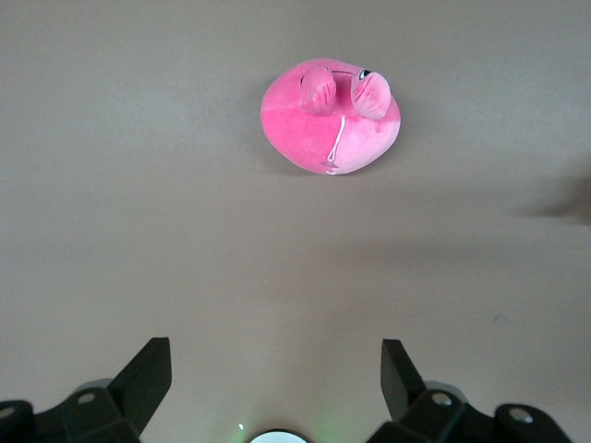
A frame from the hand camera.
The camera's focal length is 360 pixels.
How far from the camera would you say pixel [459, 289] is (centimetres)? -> about 62.1 centimetres
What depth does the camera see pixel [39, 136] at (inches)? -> about 22.9 inches
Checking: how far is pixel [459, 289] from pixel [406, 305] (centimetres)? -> about 9.5 centimetres
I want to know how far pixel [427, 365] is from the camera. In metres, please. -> about 0.652 metres
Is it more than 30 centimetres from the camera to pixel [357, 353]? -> yes
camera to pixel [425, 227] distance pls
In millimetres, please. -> about 599 millimetres
